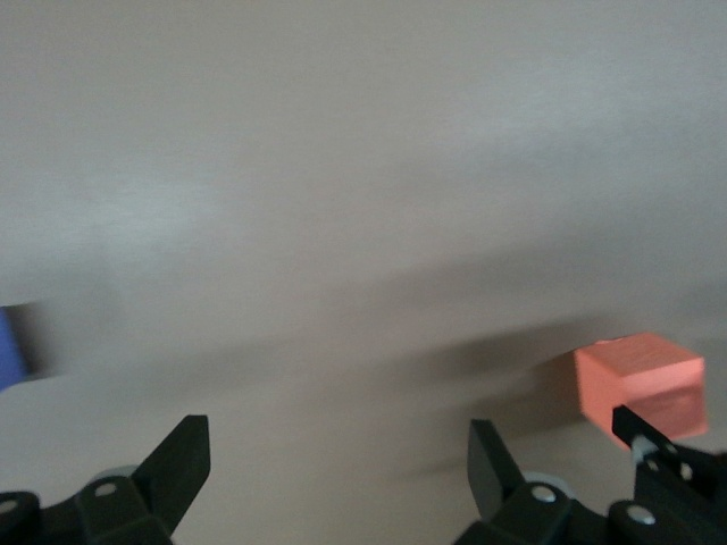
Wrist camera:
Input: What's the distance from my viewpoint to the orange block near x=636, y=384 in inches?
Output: 12.0 inches.
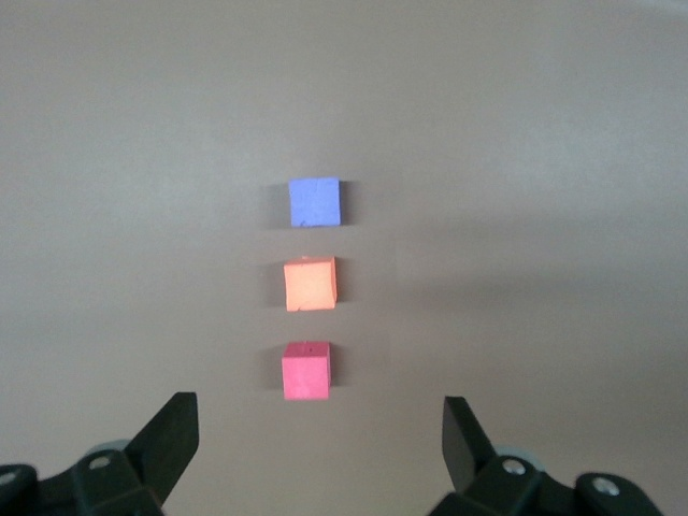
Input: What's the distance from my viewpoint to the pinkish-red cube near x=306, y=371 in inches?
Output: 21.6 inches.
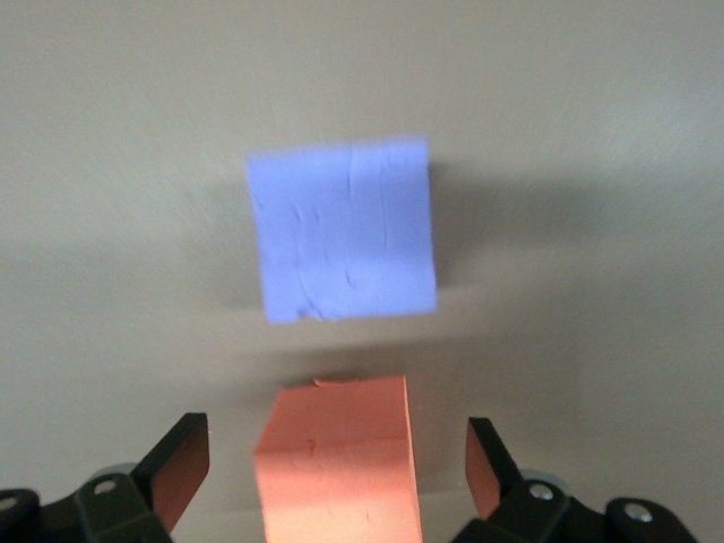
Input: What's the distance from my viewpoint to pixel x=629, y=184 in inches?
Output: 7.9 inches.
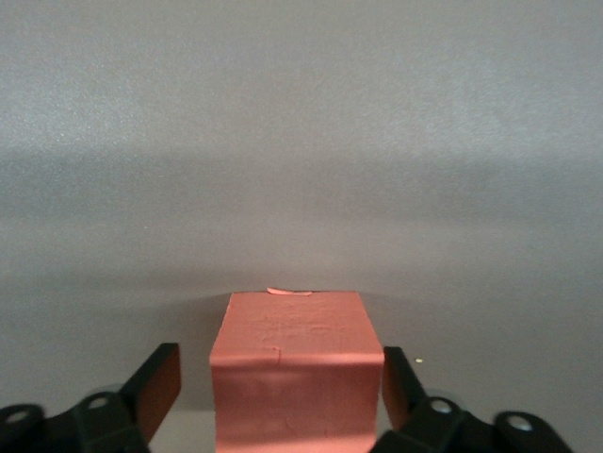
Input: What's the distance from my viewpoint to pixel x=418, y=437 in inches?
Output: 3.5 inches.
